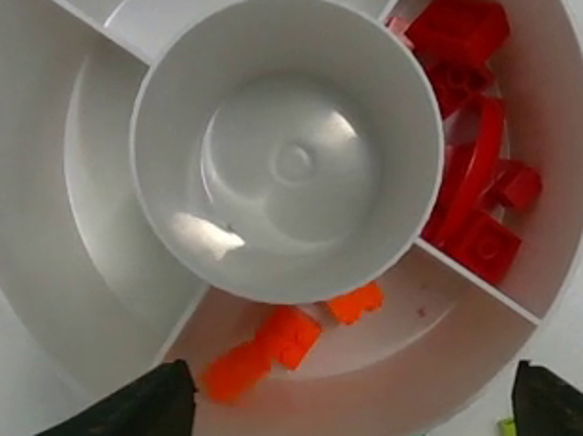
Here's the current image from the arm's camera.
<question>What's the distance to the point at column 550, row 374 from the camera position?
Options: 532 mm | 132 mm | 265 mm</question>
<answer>132 mm</answer>
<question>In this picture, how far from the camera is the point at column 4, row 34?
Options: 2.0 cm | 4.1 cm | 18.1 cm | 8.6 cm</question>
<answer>18.1 cm</answer>
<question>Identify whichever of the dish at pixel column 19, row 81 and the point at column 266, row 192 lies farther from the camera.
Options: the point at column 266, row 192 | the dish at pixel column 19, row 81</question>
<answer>the point at column 266, row 192</answer>
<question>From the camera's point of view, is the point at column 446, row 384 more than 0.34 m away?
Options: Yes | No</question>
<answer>No</answer>
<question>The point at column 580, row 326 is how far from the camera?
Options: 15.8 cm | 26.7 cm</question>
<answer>26.7 cm</answer>
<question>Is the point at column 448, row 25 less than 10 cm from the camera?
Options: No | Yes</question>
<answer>No</answer>
